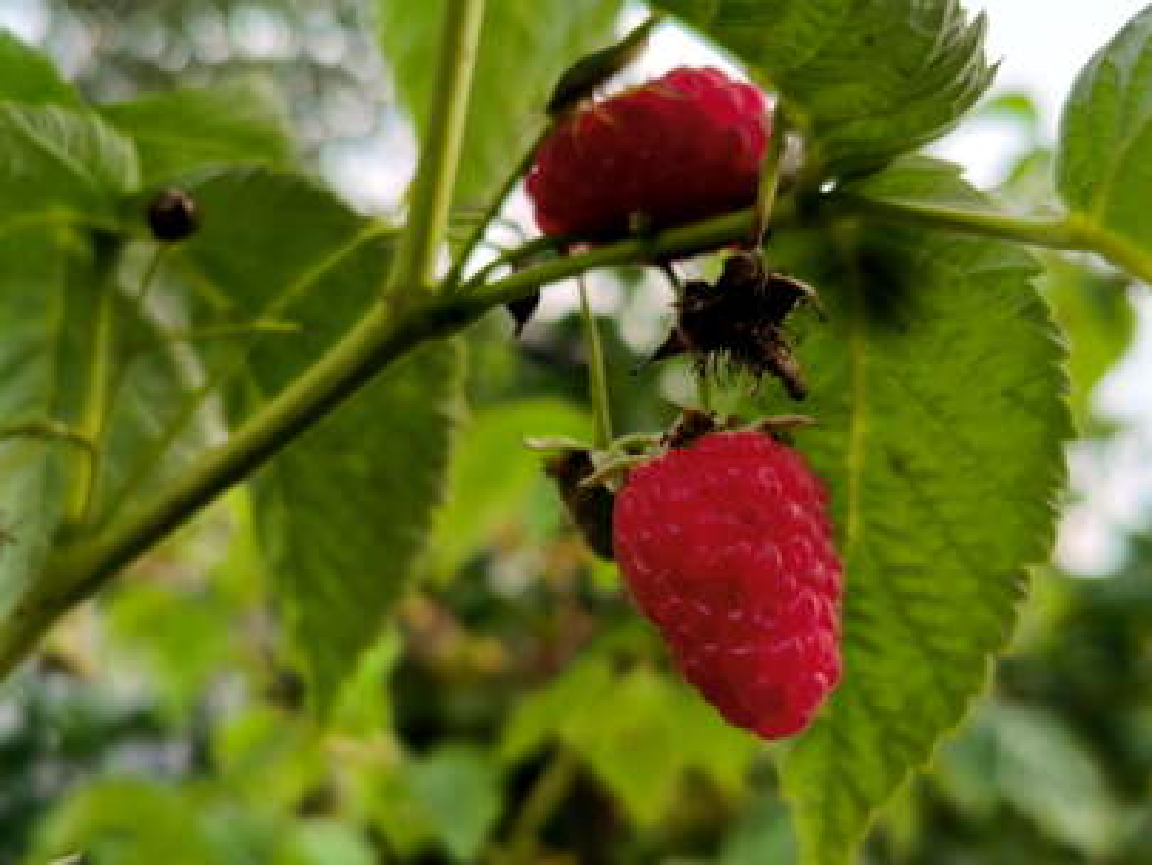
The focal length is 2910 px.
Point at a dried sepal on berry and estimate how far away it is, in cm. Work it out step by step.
Location: (740, 322)
Opposite edges: (678, 317), (817, 305)
Size in the image = sqrt((817 - 678)**2 + (317 - 305)**2) = 140 px
Real size ~ 1.1 cm
Distance from the camera = focal length * real size / size in the image = 2910 * 1.1 / 140 = 22.9 cm
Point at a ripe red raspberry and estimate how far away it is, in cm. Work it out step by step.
Location: (738, 576)
Opposite edges: (689, 445), (795, 732)
Size in the image = sqrt((795 - 689)**2 + (732 - 445)**2) = 306 px
Real size ~ 2.5 cm
Distance from the camera = focal length * real size / size in the image = 2910 * 2.5 / 306 = 23.8 cm
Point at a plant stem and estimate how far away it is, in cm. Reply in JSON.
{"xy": [445, 112], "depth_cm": 25.5}
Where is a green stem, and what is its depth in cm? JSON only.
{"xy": [280, 428], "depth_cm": 24.5}
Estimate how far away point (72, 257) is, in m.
0.30
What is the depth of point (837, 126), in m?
0.23
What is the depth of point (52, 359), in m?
0.30
